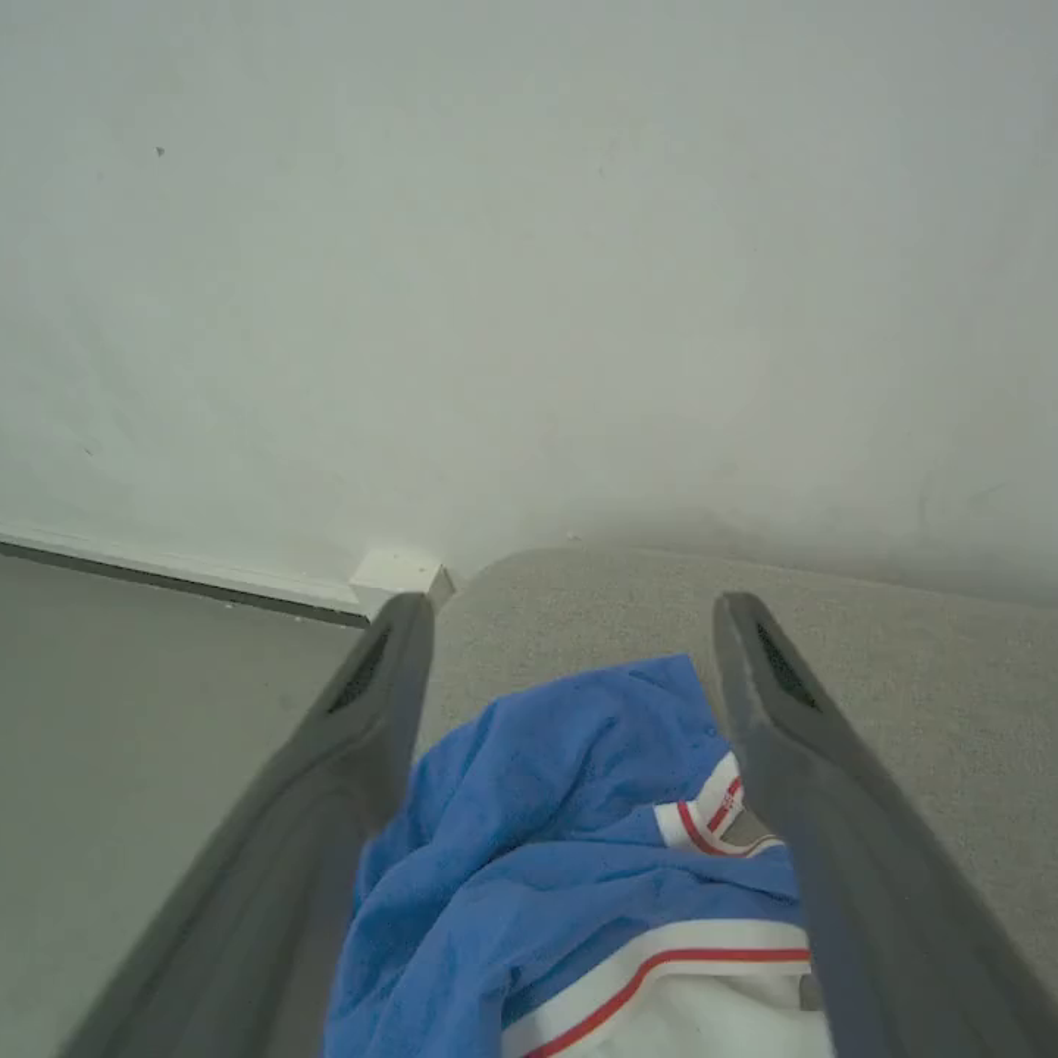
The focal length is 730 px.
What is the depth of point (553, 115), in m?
0.374
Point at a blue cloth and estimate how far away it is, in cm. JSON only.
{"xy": [523, 872], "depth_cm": 29.3}
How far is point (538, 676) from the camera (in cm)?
41.2
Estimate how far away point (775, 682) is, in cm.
8.6
